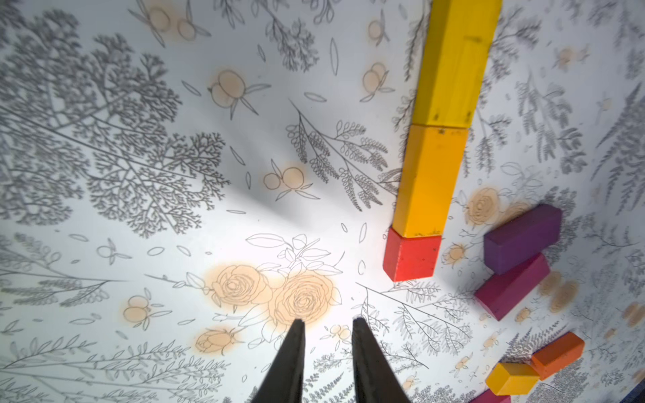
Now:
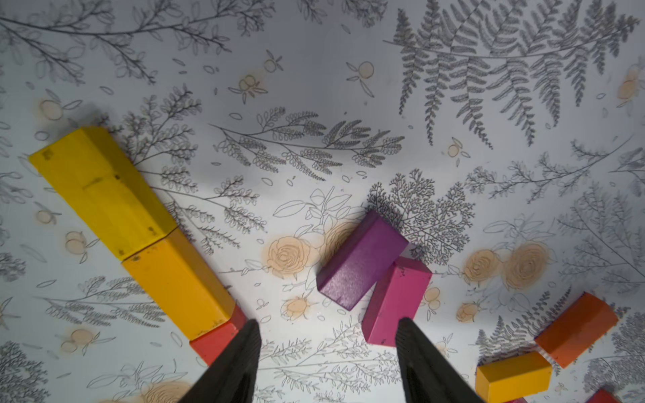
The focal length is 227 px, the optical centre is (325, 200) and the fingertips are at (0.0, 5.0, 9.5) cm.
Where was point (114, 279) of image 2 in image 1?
[369, 138]
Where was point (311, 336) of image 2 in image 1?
[443, 285]
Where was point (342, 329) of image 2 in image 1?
[462, 290]
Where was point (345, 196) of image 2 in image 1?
[539, 183]
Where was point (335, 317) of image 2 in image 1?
[466, 278]
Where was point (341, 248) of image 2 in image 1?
[510, 222]
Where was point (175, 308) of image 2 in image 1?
[423, 198]
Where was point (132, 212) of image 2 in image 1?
[472, 87]
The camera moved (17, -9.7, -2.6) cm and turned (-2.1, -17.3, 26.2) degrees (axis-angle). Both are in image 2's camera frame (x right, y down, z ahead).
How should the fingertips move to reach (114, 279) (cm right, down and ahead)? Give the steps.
In image 1: (369, 138)
Lens distortion: small
Without the rotation = (369, 138) rotated by (2.1, 17.3, -26.2) degrees = (406, 92)
Shift in x = 406 - 114 = 292 px
Pixels from centre = 406 - 325 = 81 px
Depth = (focal length * move right - pixels from centre * move ahead) / shift = (227 * 17 - 81 * (-2.6)) / 292 = (3859 - (-210.6)) / 292 = 4069.6 / 292 = 13.9 cm
Right of the camera: about -13.0 cm
Down from the camera: about 4.5 cm
Offset = (right, down, depth) - fingertips = (-13.0, 4.5, 13.9) - (0.0, 5.0, 9.5) = (-13.0, -0.5, 4.4) cm
Between the fingers? no
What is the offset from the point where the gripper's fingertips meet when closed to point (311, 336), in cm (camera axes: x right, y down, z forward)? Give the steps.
In image 1: (443, 285)
Lens distortion: small
Without the rotation = (443, 285) rotated by (2.1, 17.3, -26.2) degrees = (580, 203)
Shift in x = 580 - 311 = 269 px
Pixels from centre = 580 - 325 = 255 px
Depth = (focal length * move right - pixels from centre * move ahead) / shift = (227 * 17 - 255 * (-2.6)) / 269 = (3859 - (-663)) / 269 = 4522 / 269 = 16.8 cm
Right of the camera: about -1.1 cm
Down from the camera: about 9.4 cm
Offset = (right, down, depth) - fingertips = (-1.1, 9.4, 16.8) - (0.0, 5.0, 9.5) = (-1.1, 4.4, 7.3) cm
Between the fingers? no
